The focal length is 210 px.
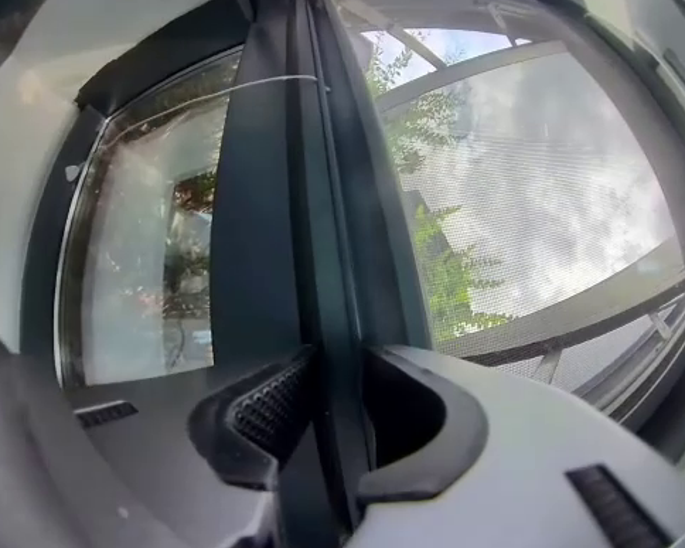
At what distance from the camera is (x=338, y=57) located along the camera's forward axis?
121 mm

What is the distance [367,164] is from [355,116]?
0.125 feet

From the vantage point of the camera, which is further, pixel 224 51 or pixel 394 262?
pixel 224 51

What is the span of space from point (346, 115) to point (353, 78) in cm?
3.8

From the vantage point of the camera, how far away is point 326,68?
12.3 cm

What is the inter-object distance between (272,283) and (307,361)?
1.91 inches

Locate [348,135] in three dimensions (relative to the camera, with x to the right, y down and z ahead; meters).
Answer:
(0.004, -0.086, 0.117)

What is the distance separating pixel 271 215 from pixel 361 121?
85 mm

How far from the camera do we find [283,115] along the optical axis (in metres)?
0.13

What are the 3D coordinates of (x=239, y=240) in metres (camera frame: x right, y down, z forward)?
(-0.065, -0.020, 0.127)

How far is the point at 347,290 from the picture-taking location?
11.2 cm

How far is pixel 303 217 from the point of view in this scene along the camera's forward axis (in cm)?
11.6

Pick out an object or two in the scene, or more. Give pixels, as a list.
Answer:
- bar (292,162)

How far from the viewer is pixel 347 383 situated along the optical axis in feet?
0.35

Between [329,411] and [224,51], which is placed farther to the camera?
[224,51]

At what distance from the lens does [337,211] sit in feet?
0.38

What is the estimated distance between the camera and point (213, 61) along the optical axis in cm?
29.8
